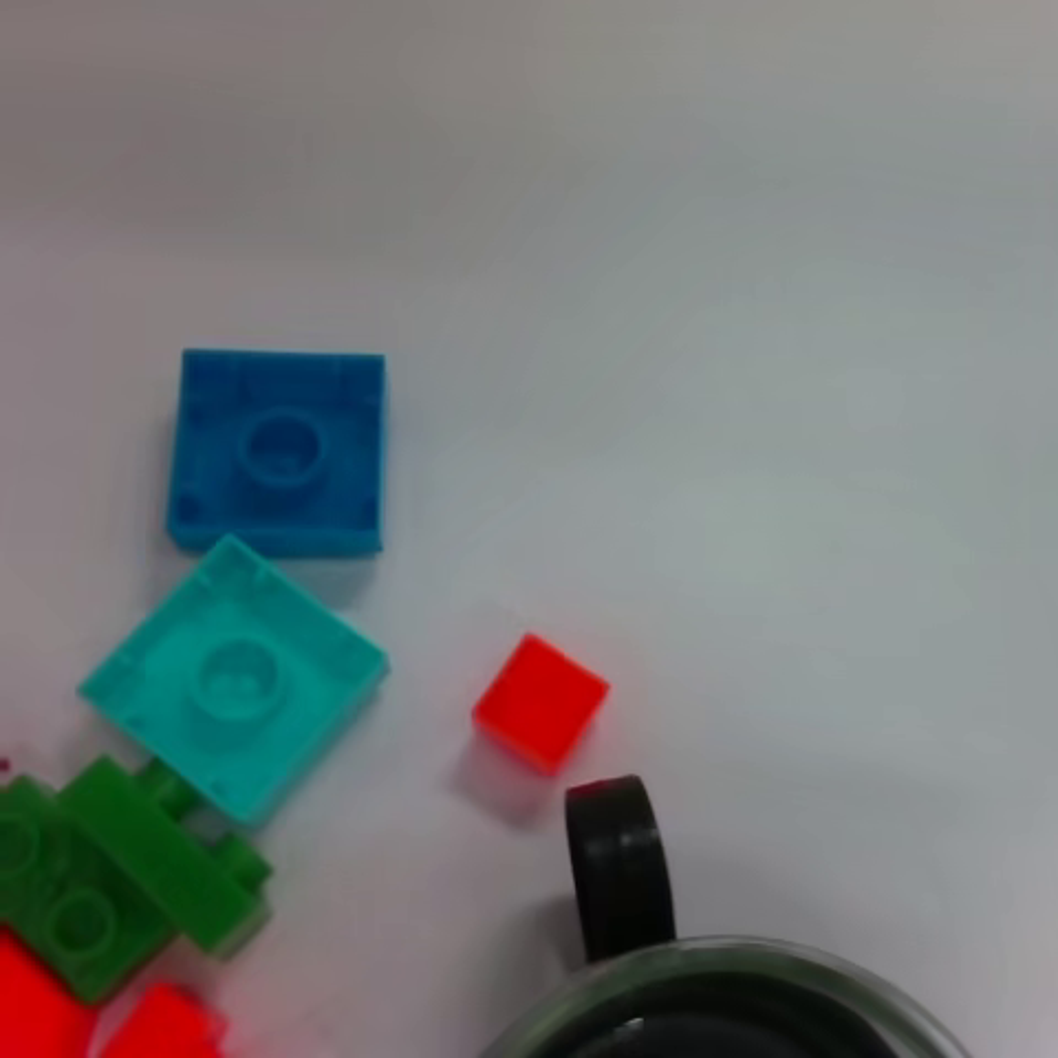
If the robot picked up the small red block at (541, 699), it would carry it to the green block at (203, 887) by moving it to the left in the frame.
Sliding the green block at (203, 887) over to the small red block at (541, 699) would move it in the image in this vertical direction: up.
